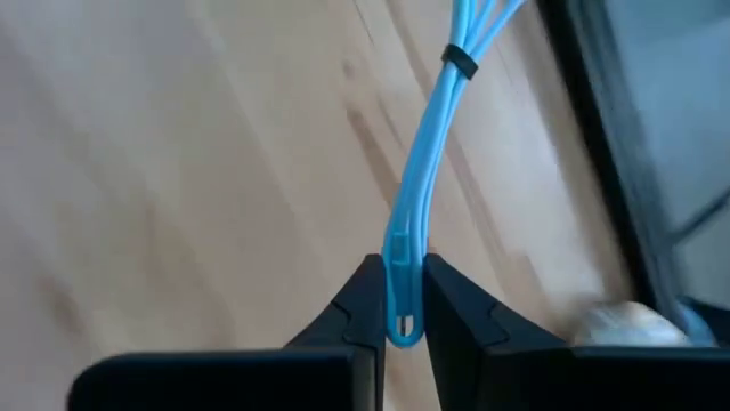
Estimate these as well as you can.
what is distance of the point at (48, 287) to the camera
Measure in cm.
13.2 cm
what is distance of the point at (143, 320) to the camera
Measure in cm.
14.4 cm
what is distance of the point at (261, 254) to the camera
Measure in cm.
15.9 cm
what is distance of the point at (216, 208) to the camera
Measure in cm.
15.1 cm
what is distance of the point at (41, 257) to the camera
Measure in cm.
13.1 cm
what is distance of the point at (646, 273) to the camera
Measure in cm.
24.2 cm
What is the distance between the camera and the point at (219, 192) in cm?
15.2 cm
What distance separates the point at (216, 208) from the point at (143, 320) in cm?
5.1 cm
